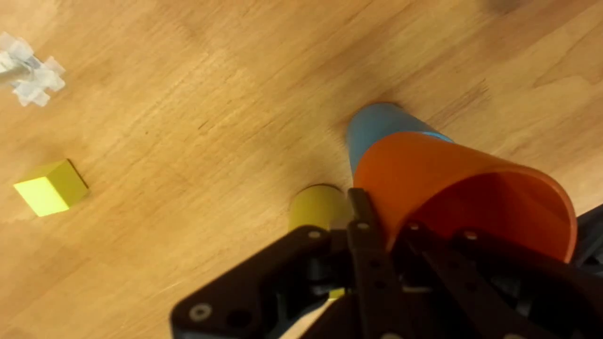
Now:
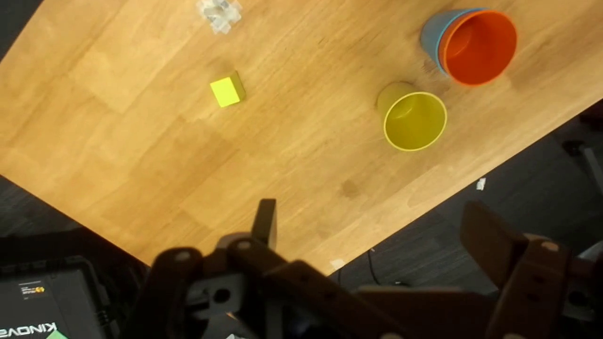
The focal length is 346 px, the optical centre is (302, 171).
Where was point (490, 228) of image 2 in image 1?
on the gripper
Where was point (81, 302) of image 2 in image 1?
out of view
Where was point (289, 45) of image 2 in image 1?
[151, 128]
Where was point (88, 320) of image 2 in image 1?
out of view
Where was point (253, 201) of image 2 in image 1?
[120, 317]
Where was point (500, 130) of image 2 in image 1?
hidden
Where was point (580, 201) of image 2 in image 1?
hidden
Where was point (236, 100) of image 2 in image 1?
[63, 207]
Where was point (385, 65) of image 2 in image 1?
[301, 162]
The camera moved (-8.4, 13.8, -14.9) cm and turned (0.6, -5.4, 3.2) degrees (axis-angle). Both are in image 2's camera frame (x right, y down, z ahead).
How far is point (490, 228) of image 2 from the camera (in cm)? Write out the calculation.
In image 1: it moves with the camera, so can't triangulate
Estimated depth ≈ 13.6 cm
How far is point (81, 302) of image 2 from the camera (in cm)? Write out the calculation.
In image 1: out of view, so can't triangulate
Estimated depth ≈ 123.6 cm
